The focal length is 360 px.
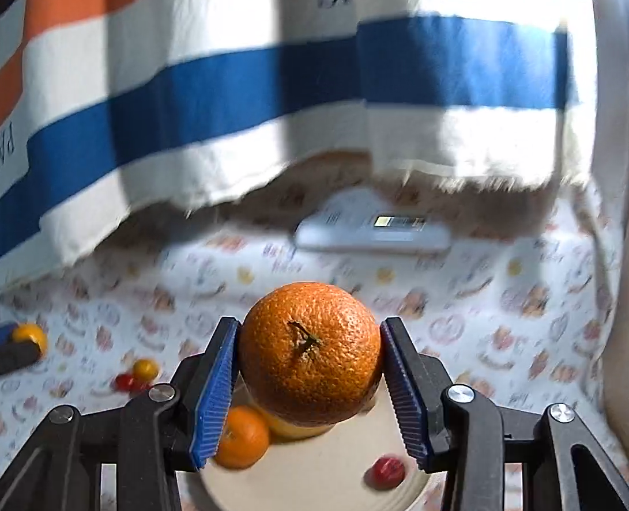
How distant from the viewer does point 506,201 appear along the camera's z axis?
31.3cm

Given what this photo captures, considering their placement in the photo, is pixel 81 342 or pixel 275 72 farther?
pixel 81 342

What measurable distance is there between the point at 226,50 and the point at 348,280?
224mm

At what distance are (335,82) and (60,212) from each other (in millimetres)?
268

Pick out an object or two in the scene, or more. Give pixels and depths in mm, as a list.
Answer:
- plate [311, 495]: 232 mm
- white scale [375, 229]: 304 mm

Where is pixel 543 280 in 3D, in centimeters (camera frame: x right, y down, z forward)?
(22.9, 2.8, 30.1)

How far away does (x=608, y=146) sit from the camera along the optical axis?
0.26m

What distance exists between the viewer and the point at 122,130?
0.26 m

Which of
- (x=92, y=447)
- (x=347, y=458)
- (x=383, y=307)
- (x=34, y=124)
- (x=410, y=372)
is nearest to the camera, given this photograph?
(x=92, y=447)

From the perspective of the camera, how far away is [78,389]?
0.34 meters

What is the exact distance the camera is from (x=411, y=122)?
0.22 m

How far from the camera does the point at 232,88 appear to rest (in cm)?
23.1

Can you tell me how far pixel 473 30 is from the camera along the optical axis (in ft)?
0.57

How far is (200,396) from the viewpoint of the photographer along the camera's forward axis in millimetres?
79

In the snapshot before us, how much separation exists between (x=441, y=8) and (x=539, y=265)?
10.00 inches

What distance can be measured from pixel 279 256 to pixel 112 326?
255 mm

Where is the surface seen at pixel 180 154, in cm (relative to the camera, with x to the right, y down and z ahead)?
(-9.9, -7.4, 24.1)
